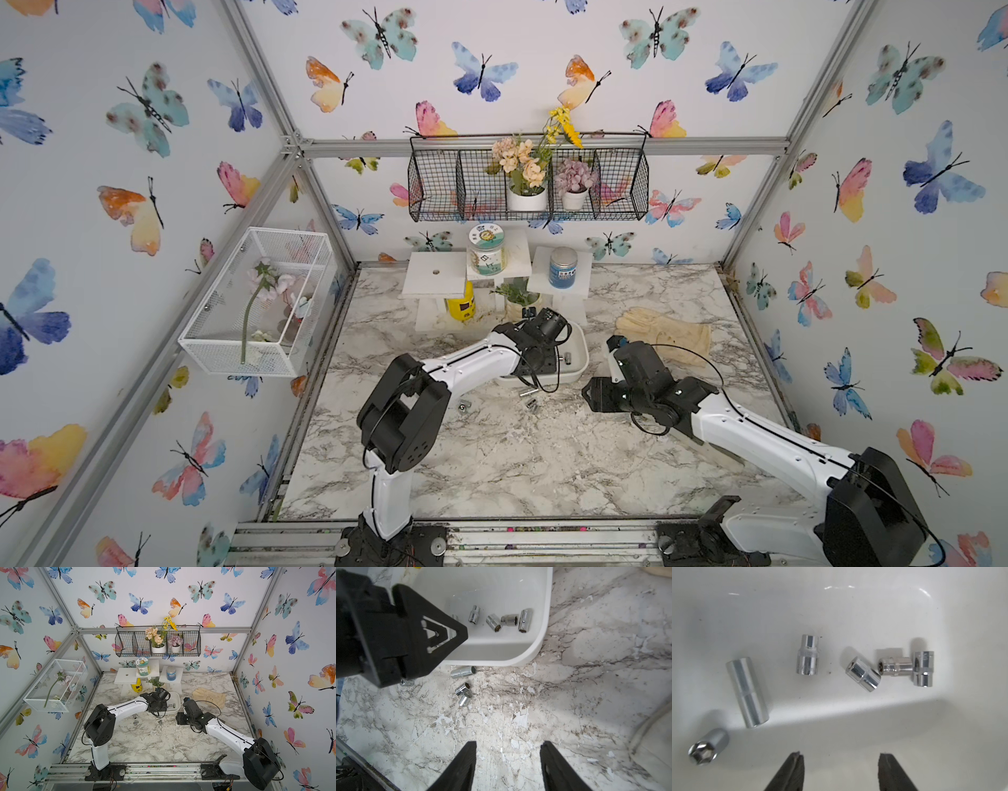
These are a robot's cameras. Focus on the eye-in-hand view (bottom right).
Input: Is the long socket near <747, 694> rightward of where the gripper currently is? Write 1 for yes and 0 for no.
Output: 0
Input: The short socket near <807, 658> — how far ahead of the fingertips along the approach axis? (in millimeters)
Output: 71 millimeters
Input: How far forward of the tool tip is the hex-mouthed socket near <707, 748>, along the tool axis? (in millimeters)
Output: 27 millimeters
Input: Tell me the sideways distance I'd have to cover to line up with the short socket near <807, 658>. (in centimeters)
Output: Left by 2.7 centimeters
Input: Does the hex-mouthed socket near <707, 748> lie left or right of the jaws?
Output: Left
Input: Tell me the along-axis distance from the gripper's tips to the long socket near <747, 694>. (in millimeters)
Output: 46 millimeters
